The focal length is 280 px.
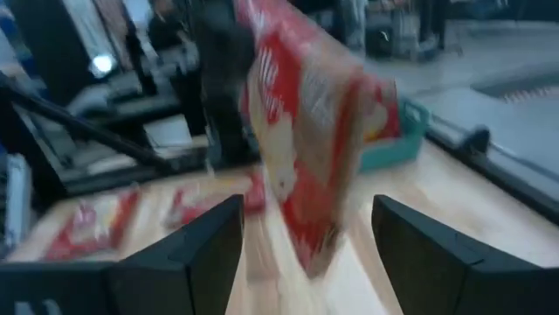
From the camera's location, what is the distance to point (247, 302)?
301 mm

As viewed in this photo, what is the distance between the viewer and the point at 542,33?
14.095 ft

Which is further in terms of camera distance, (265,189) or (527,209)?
(265,189)

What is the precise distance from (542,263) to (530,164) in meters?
1.93

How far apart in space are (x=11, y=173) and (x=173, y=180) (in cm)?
25.9

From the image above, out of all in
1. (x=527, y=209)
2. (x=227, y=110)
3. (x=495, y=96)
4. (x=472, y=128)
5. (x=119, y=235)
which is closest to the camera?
(x=527, y=209)

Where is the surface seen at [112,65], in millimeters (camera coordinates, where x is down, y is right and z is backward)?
(-442, -811, -1327)

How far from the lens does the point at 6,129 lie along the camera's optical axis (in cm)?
46.4

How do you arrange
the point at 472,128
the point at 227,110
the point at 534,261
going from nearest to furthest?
1. the point at 534,261
2. the point at 227,110
3. the point at 472,128

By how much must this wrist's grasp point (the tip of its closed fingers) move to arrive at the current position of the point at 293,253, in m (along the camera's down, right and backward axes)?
(0.098, 0.001, -0.241)

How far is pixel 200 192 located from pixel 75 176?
0.30 m

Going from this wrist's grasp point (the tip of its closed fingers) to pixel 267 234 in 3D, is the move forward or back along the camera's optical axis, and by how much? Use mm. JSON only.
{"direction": "forward", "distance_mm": 277}

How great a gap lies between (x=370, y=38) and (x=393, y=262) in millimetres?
5049

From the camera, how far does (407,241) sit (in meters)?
0.08

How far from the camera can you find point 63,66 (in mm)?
3120

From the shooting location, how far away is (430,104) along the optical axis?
2.81 metres

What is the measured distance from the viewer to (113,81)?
1.08 meters

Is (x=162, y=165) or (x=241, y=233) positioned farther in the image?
(x=162, y=165)

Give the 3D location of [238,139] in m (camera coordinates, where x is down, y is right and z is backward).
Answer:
(-0.038, -0.087, -0.552)

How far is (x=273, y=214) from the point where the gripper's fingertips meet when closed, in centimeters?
31.8

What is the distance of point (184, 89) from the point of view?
2.686ft

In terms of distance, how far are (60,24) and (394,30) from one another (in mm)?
4352

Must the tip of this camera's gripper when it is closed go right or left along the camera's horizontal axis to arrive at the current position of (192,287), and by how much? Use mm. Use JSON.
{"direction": "left", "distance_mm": 31}

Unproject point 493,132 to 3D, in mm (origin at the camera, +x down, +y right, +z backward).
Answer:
(-202, 1606, -2159)

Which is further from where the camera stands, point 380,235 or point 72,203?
point 72,203

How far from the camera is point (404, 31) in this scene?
428.7cm

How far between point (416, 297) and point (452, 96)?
10.995 ft
